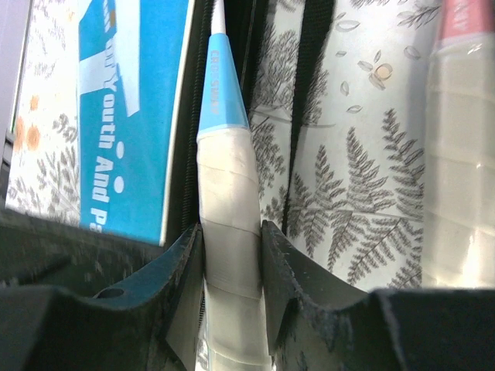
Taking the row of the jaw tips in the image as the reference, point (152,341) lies below it.
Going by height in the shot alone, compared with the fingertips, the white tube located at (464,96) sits higher.
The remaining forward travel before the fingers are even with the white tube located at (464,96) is 2.5 cm.
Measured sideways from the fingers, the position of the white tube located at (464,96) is 8.7 cm to the right.
